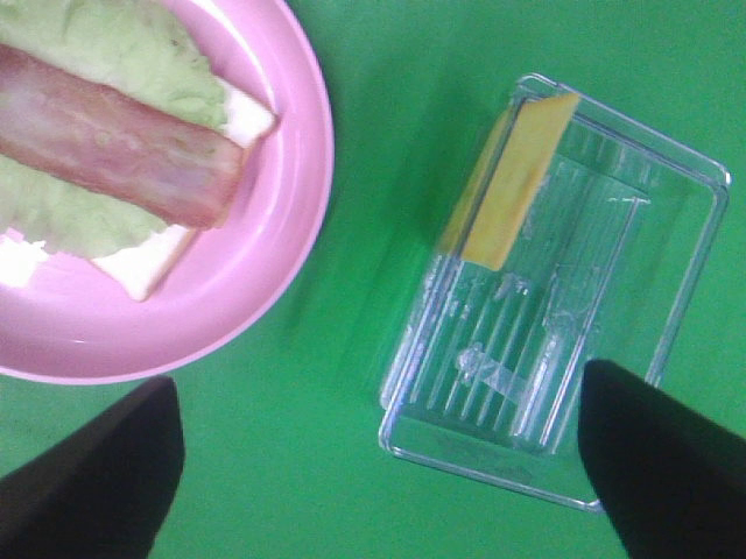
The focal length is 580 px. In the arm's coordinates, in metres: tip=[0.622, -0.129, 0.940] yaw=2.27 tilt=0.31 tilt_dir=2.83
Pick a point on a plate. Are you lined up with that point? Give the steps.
Plate: at (71, 326)
Spot straight below the gripper: (270, 250)
Gap right in the picture ≈ -0.091 m
Gap up in the picture ≈ -0.034 m
Picture right, in the arm's axes = (cos(yaw), sin(yaw)) = (cos(2.27), sin(2.27)) = (-0.644, 0.765)
Picture up, in the arm's axes = (-sin(yaw), cos(yaw)) = (-0.765, -0.644)
Move = gap right × picture right + gap up × picture up = -0.091 × (-0.644, 0.765) + (-0.034) × (-0.765, -0.644) = (0.085, -0.048) m
New position = tip + move = (0.622, -0.129) + (0.085, -0.048) = (0.707, -0.177) m
Distance to move = √(0.085² + (-0.048)²) = 0.098 m
Lined up (within 0.02 m)? 0.098 ≥ 0.02, so no
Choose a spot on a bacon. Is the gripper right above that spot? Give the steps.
Bacon: at (68, 127)
Spot straight below the gripper: (270, 250)
Gap right in the picture ≈ -0.084 m
Gap up in the picture ≈ 0.057 m
Picture right, in the arm's axes = (cos(yaw), sin(yaw)) = (cos(2.27), sin(2.27)) = (-0.644, 0.765)
Picture up, in the arm's axes = (-sin(yaw), cos(yaw)) = (-0.765, -0.644)
Move = gap right × picture right + gap up × picture up = -0.084 × (-0.644, 0.765) + 0.057 × (-0.765, -0.644) = (0.010, -0.101) m
New position = tip + move = (0.622, -0.129) + (0.010, -0.101) = (0.632, -0.230) m
Distance to move = √(0.010² + (-0.101)²) = 0.101 m
Lined up (within 0.02 m)? 0.101 ≥ 0.02, so no
